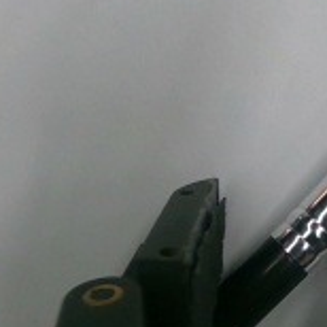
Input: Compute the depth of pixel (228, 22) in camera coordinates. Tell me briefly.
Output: The camera sees pixel (228, 22) at a depth of 11.9 cm.
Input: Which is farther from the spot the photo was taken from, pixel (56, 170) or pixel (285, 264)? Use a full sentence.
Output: Looking at pixel (56, 170) and pixel (285, 264), the one further back is pixel (56, 170).
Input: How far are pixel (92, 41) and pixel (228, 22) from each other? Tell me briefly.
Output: As the crow flies, pixel (92, 41) to pixel (228, 22) is 3.5 cm.
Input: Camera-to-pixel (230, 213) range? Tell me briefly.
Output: The scene depth at pixel (230, 213) is 11.2 cm.
